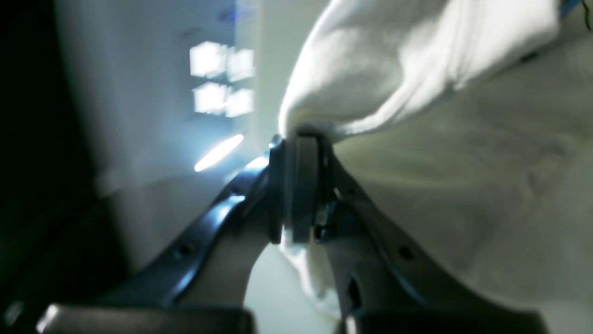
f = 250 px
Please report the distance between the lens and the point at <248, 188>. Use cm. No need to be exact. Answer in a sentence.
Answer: Relative to the camera, the point at <248, 188> sits at a depth of 9 centimetres.
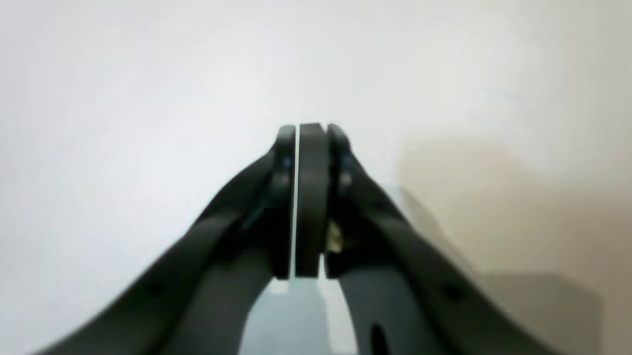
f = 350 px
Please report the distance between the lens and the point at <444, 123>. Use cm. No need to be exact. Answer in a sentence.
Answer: Relative to the camera, the point at <444, 123> sits at a depth of 17 centimetres.
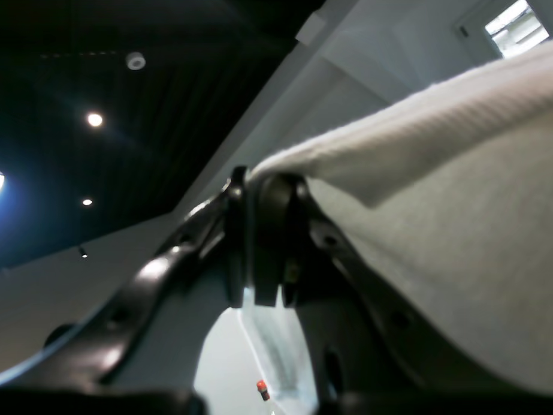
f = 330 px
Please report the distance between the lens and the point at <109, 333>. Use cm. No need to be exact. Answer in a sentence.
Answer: Relative to the camera, the point at <109, 333> sits at a depth of 6 centimetres.
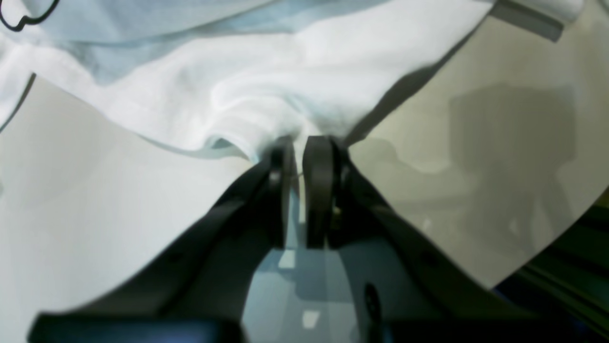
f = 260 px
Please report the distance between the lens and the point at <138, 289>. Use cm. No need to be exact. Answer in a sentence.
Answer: Relative to the camera, the point at <138, 289> sits at a depth of 5 centimetres.
